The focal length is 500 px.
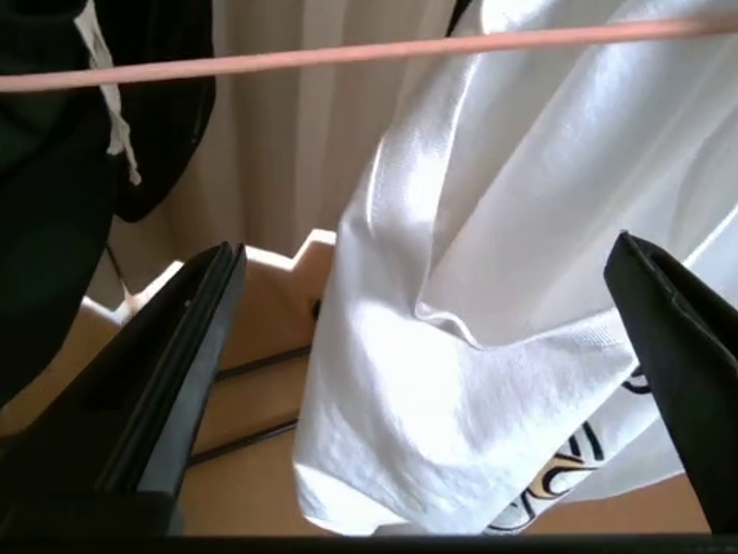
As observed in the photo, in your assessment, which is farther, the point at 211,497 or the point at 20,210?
the point at 211,497

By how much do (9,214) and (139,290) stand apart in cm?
89.5

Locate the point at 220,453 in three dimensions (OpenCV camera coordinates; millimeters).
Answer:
(-305, 363, 1041)

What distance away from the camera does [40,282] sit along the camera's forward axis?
454mm

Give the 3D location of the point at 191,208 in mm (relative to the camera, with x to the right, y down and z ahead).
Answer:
(-379, -147, 1086)

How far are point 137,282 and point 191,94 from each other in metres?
0.773

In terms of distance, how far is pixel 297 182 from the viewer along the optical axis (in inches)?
44.16

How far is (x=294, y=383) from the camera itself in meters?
1.157

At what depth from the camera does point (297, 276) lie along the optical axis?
4.324 ft

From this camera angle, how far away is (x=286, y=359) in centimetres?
118.5

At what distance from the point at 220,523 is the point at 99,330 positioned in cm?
52.1

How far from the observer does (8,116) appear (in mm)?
341

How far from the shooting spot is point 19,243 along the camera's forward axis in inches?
16.16

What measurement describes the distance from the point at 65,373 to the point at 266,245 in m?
0.522

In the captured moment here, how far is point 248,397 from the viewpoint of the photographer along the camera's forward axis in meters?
1.120

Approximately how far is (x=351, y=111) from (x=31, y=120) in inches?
27.94

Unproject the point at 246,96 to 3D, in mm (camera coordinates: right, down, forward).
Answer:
(-215, -320, 893)

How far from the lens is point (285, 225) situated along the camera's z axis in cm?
123.4

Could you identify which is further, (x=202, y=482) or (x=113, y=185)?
(x=202, y=482)

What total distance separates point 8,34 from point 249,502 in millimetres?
919

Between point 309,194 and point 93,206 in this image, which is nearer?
point 93,206
